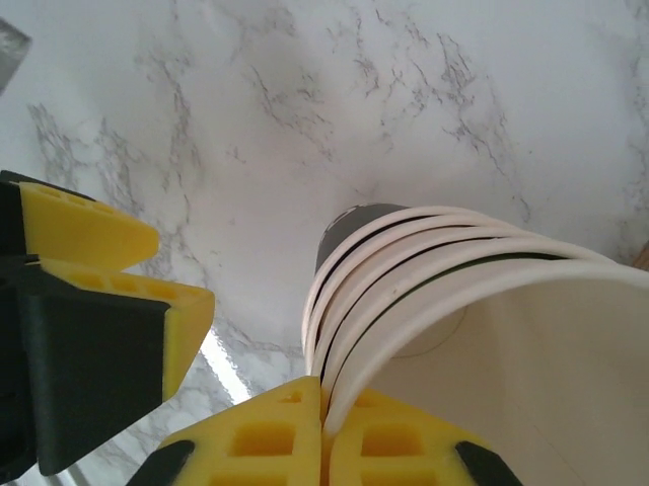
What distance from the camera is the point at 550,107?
0.251 metres

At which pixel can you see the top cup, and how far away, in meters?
[527, 395], 0.134 meters

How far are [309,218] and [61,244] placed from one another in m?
0.140

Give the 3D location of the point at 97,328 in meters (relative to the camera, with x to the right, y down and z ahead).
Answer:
(-0.061, 0.022, 0.107)

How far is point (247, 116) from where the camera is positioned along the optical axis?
0.875 ft

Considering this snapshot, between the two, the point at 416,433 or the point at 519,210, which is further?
the point at 519,210

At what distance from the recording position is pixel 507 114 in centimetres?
25.3

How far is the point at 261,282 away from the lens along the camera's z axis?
0.268 m

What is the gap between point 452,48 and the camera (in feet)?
0.837

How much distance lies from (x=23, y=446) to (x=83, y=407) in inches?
0.81

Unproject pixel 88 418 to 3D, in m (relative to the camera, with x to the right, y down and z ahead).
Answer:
(-0.068, 0.050, 0.114)

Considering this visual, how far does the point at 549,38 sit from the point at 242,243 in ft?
0.776

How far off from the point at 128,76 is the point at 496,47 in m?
0.246

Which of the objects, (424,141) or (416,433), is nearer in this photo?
(416,433)

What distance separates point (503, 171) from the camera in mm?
254

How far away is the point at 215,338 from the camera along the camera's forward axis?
0.271 meters

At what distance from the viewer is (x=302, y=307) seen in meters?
0.266

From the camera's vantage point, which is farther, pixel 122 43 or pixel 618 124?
pixel 122 43
